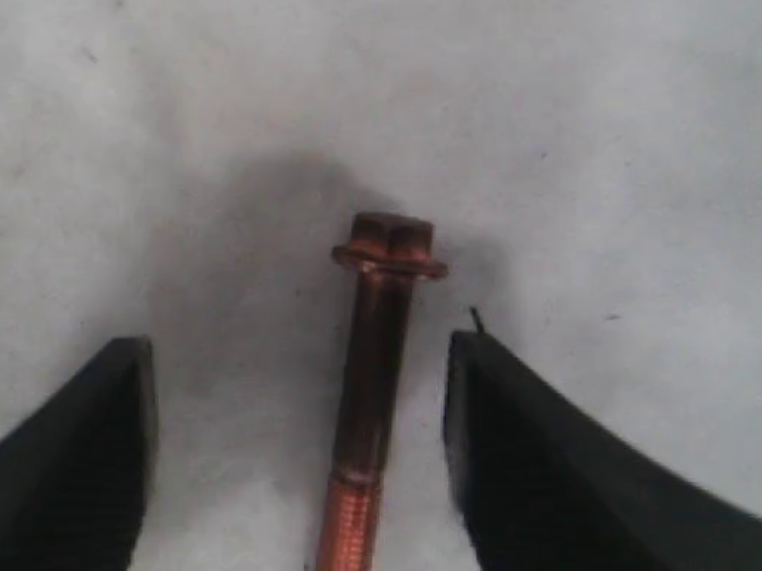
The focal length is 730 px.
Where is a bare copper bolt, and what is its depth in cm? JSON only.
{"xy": [389, 248], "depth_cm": 12.6}
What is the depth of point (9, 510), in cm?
7.0
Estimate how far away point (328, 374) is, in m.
0.138
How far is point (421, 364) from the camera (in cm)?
14.0
